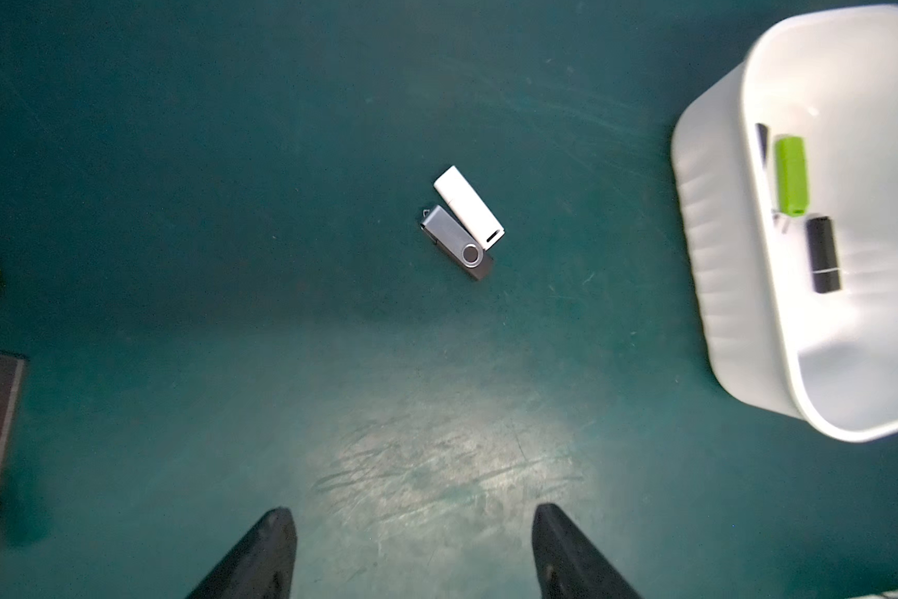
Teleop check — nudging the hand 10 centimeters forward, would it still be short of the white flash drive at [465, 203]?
yep

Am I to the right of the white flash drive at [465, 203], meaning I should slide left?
nope

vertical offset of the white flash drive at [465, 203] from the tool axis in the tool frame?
3.5 centimeters up

